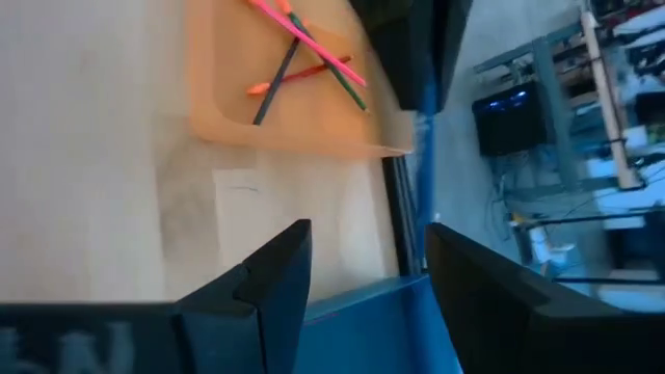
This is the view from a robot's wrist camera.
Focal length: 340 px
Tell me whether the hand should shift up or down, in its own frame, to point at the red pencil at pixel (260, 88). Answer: Up.
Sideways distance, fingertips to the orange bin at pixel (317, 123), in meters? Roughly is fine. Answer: Left: 0.03 meters.
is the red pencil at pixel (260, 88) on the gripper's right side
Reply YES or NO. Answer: NO.
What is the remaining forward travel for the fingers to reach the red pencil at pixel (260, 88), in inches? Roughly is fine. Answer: 10 inches.
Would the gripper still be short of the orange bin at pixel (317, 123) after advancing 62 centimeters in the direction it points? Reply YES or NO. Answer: NO.
